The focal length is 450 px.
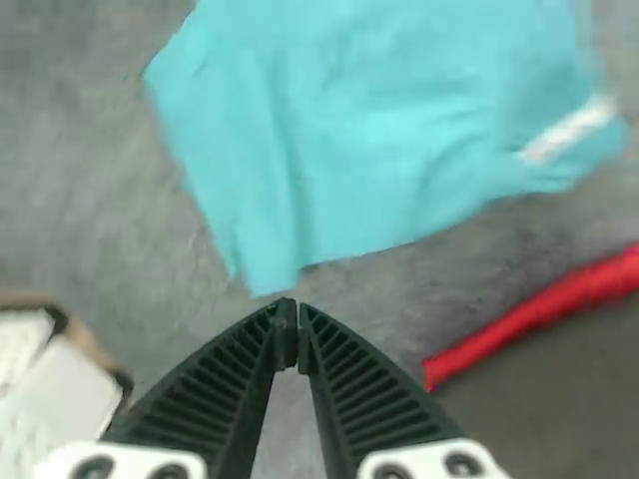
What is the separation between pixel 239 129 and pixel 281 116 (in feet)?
0.07

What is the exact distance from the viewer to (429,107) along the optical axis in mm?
224

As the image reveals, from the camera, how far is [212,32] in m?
0.20

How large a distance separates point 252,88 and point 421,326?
0.16 m

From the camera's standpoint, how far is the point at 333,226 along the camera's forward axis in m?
0.24

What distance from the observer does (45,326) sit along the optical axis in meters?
0.23

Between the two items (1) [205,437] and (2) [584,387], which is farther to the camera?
(2) [584,387]

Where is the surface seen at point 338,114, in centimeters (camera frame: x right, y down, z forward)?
(0.5, -6.1, 22.0)

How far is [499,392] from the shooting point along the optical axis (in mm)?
220

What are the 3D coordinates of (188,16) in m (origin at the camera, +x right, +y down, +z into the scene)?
(-0.062, -0.098, 0.198)

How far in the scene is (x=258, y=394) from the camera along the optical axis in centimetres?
10.3

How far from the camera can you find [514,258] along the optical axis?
0.849ft

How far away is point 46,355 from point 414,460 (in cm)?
22.1

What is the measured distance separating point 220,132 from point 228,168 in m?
0.02

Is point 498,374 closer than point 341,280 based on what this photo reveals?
Yes

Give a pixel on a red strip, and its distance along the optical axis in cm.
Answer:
(559,299), 25.7 cm

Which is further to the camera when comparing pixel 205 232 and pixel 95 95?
pixel 205 232

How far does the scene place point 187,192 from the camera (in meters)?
0.22
